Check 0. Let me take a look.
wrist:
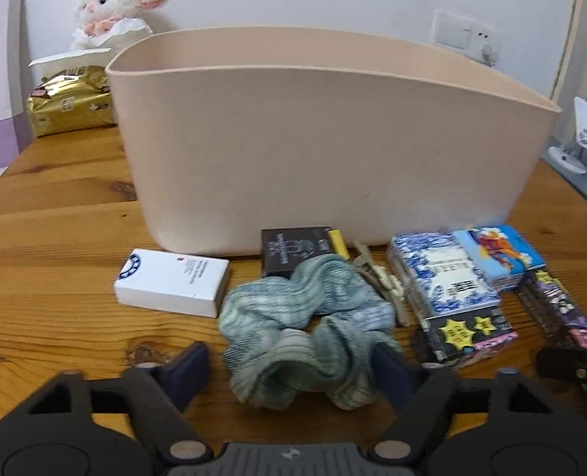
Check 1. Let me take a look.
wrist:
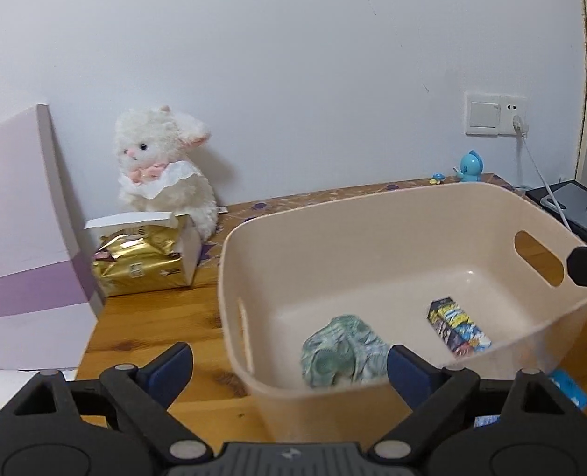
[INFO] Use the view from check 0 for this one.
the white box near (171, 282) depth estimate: 18 centimeters
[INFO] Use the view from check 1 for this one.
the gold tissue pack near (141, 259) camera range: 43 centimeters
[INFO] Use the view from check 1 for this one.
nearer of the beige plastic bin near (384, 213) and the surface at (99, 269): the beige plastic bin near (384, 213)
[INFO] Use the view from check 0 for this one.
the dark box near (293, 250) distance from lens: 18 centimeters
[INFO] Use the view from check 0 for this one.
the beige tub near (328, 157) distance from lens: 17 centimeters
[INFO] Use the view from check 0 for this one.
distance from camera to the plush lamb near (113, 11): 39 centimeters
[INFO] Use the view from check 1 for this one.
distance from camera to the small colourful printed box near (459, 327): 29 centimeters
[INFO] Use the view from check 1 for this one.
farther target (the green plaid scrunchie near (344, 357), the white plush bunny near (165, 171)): the white plush bunny
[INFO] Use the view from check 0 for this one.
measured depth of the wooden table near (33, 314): 17 centimeters
